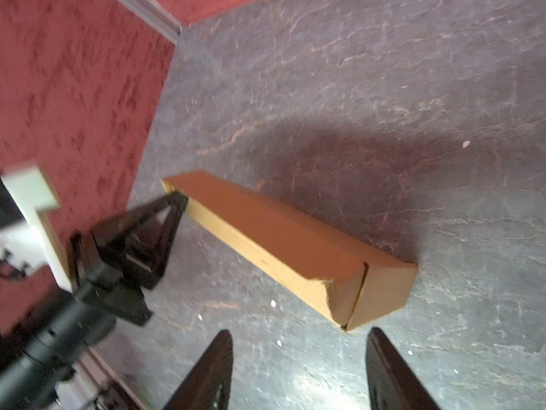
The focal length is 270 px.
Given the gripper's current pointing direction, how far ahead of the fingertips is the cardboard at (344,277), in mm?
around 48 mm

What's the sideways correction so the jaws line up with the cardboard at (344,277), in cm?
right: 2.8 cm

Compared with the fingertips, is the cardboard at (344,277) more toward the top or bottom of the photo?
top

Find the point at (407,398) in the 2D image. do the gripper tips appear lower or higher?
higher

